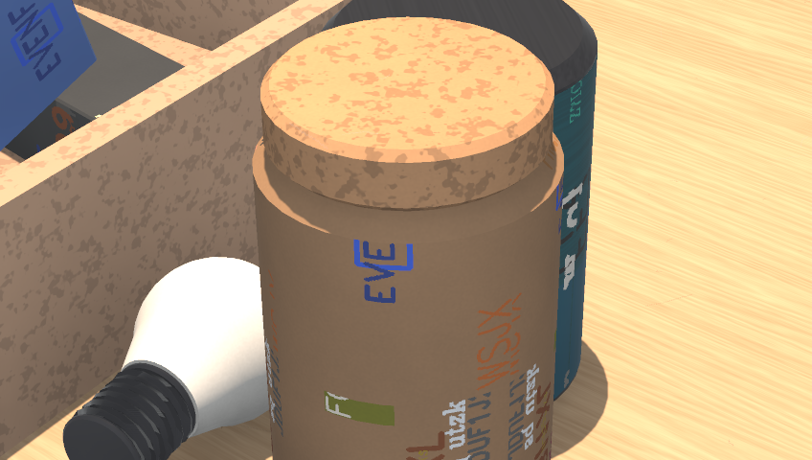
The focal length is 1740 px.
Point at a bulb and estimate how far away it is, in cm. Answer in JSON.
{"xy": [181, 366], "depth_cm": 46.0}
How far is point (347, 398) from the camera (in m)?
0.390
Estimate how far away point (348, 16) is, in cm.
46.5
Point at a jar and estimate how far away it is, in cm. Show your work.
Position in the image: (409, 244)
Opposite edges: (258, 238), (560, 238)
Apparent size = 560 − 258 = 302 px
Real size ≈ 6.8 cm
Depth = focal length × real size / apparent size = 1740 × 6.8 / 302 = 39.2 cm
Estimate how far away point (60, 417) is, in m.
0.499
